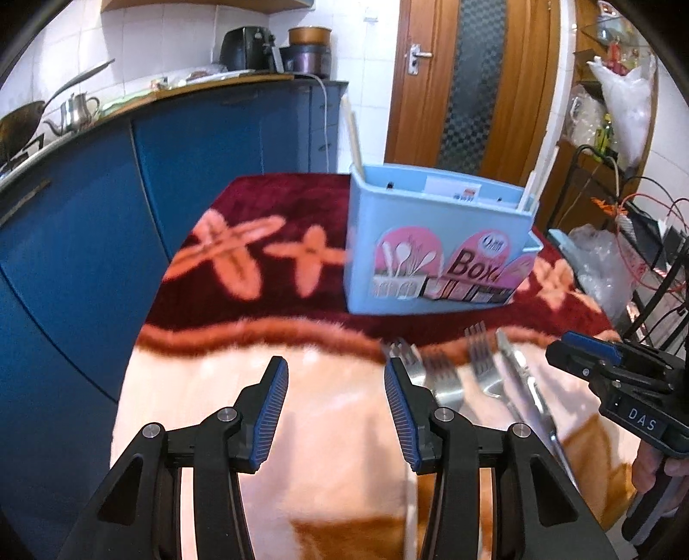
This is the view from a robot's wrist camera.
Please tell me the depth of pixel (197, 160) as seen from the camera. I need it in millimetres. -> 569
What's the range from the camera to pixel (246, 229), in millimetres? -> 312
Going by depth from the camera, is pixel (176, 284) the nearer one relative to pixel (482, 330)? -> No.
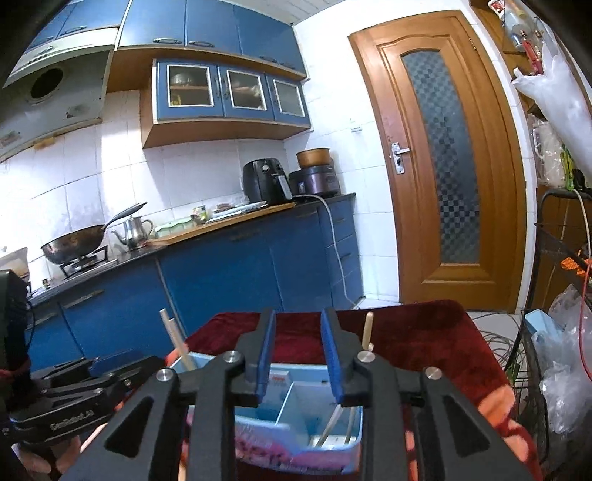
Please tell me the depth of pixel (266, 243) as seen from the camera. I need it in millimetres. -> 965
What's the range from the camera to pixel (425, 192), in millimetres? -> 1079
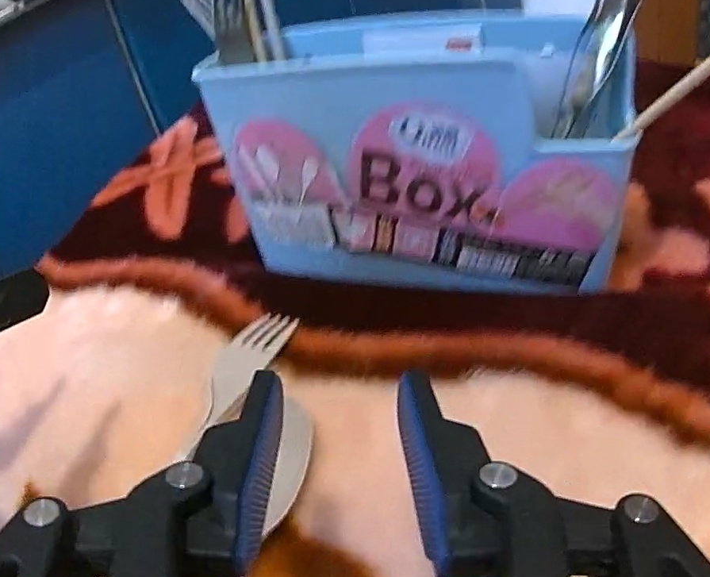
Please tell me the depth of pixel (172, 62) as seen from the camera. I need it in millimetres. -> 678
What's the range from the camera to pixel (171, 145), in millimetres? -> 414
